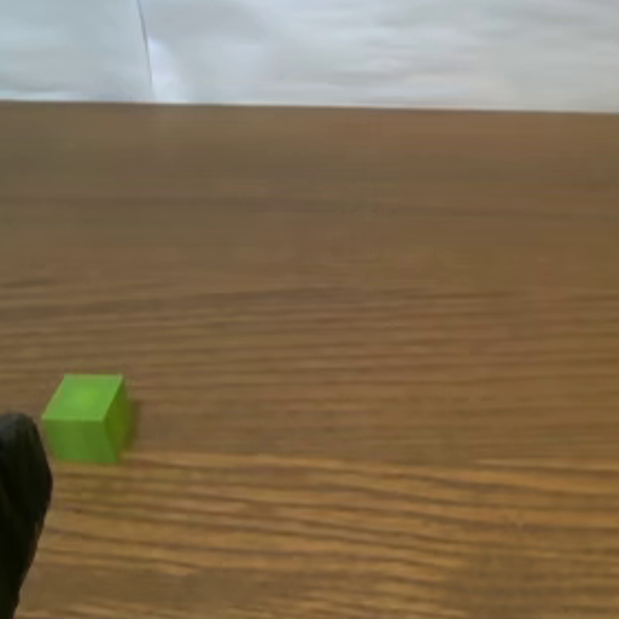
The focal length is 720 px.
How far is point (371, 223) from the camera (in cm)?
48.3
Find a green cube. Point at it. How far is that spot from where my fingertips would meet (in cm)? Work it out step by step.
Where the fingertips would meet: pixel (397, 458), depth ≈ 9.9 cm
Green cube: pixel (87, 417), depth ≈ 30.3 cm
Forward = object depth - fingertip depth = 30.3 - 9.9 = 20.4 cm
Right of the fingertips ≈ -13.0 cm
Down from the fingertips ≈ 4.6 cm
Total distance = sqrt(forward^2 + right^2 + down^2) = sqrt(20.4^2 + (-13.0)^2 + 4.6^2) = 24.6 cm
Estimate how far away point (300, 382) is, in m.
0.356
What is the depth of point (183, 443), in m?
0.322
